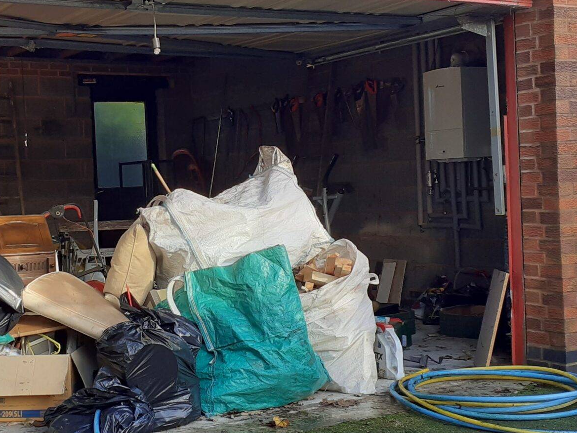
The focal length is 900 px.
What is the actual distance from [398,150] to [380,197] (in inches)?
22.8

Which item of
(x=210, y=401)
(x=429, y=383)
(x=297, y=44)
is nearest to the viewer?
(x=210, y=401)

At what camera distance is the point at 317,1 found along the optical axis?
632 cm

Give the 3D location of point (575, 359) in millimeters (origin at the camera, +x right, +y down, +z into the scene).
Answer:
(1954, 982, 6524)

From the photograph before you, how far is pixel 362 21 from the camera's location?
280 inches

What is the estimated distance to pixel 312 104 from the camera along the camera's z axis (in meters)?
9.93

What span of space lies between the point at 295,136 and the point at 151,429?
5719mm

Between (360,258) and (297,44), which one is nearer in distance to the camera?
(360,258)

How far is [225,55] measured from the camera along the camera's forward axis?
29.0ft

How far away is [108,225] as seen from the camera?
31.9 ft

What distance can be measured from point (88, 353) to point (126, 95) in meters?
5.88

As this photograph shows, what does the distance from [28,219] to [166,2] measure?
7.21 ft

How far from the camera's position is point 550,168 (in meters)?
6.45

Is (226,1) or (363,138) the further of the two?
(363,138)

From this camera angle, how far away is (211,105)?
10.9 meters

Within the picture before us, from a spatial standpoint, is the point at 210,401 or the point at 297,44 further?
the point at 297,44

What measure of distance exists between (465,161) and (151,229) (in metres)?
3.70

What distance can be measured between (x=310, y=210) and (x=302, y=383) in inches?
56.0

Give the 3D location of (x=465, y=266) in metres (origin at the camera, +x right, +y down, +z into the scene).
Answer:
(1.65, 0.47, 8.79)

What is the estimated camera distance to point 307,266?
626cm

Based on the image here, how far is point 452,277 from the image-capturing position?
890 cm

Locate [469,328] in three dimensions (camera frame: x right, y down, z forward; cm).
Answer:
(151, 95, 789)

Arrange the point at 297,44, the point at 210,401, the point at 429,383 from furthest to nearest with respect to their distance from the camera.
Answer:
the point at 297,44 → the point at 429,383 → the point at 210,401
